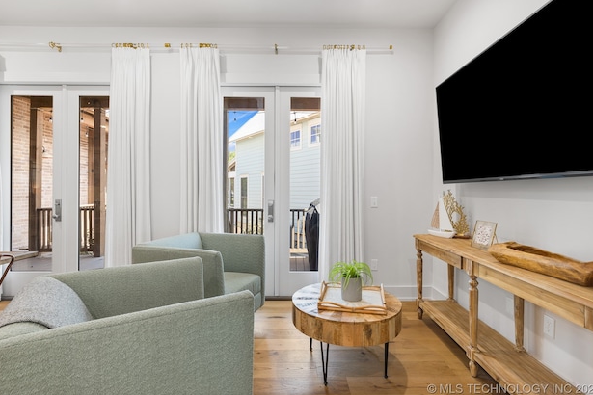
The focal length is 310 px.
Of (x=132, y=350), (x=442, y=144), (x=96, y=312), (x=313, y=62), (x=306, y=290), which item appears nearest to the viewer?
(x=132, y=350)

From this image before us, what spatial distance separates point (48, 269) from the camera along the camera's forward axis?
3.43 m

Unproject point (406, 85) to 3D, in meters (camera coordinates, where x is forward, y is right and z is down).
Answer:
(3.41, 1.22, -1.25)

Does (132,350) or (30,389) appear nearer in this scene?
(30,389)

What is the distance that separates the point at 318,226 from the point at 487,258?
1.83 metres

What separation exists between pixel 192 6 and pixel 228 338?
3.17 m

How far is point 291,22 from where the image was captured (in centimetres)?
329

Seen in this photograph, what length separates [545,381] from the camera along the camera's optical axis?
1694 mm

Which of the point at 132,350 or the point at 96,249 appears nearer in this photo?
the point at 132,350

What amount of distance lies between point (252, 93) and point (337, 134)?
3.48 ft

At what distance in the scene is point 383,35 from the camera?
3385 millimetres

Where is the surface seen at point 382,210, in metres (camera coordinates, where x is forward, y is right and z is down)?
(3.42, 0.96, 0.14)

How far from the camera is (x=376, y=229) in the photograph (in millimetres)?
3423

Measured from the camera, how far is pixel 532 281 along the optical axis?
1.45 meters

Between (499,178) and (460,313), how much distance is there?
121cm

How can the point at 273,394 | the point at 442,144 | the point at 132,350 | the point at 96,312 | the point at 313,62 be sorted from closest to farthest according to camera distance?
the point at 132,350
the point at 96,312
the point at 273,394
the point at 442,144
the point at 313,62

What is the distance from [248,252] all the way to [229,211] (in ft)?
2.83

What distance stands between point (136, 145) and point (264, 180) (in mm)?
1410

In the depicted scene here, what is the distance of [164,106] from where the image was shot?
336 cm

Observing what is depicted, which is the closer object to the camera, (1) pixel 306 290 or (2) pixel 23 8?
(1) pixel 306 290

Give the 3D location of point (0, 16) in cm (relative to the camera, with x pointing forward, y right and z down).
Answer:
(316, -308, -188)

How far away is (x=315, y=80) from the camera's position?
336 centimetres

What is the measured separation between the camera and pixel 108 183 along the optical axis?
324cm
